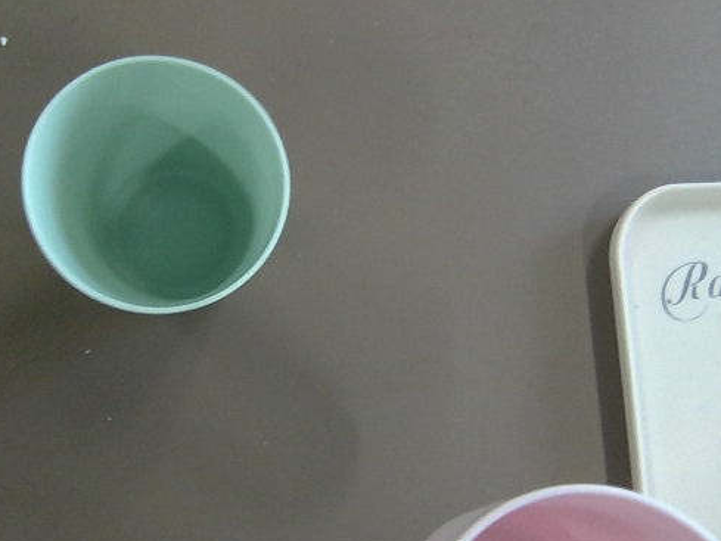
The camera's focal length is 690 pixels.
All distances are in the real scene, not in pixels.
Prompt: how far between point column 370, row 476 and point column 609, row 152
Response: 188mm

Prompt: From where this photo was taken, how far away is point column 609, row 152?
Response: 328mm

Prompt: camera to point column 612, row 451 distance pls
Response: 309mm

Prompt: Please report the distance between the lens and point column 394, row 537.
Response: 285mm

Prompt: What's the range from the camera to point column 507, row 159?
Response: 317mm

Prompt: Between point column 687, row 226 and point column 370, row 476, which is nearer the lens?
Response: point column 370, row 476

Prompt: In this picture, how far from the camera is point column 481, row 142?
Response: 316mm

